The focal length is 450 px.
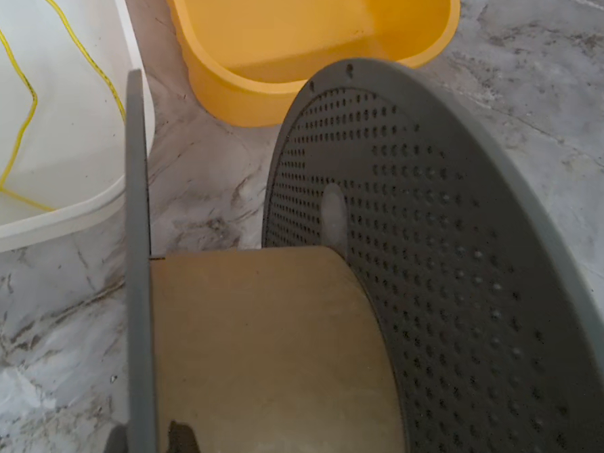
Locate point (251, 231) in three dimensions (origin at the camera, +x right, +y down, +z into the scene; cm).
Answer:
(-3.3, 0.4, 28.9)

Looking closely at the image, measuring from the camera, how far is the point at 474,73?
1.223 ft

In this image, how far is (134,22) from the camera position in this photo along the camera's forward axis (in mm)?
303

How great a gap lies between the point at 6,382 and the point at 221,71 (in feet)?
0.654

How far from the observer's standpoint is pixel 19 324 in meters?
0.231

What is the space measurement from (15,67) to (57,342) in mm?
174

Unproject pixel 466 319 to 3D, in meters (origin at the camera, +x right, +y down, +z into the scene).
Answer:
(0.028, 0.016, 0.099)

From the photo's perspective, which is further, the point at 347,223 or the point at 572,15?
the point at 572,15

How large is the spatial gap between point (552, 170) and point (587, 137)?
3.8cm

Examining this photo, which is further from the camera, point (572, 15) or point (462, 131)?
point (572, 15)

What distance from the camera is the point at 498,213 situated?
0.296 ft

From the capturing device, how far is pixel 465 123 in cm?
9.7

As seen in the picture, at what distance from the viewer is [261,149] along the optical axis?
1.003ft

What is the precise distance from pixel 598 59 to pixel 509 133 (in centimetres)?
9.7

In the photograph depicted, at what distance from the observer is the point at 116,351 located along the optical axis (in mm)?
245

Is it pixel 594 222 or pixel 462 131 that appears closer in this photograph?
pixel 462 131

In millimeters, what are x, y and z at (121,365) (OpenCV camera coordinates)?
(-101, 75, 244)

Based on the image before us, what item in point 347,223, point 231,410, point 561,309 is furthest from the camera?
point 347,223

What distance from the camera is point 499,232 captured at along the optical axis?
0.297 ft

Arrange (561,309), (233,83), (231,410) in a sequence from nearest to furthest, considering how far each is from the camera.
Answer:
1. (561,309)
2. (231,410)
3. (233,83)

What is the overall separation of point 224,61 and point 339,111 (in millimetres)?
195

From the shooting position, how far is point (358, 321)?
12.9 centimetres
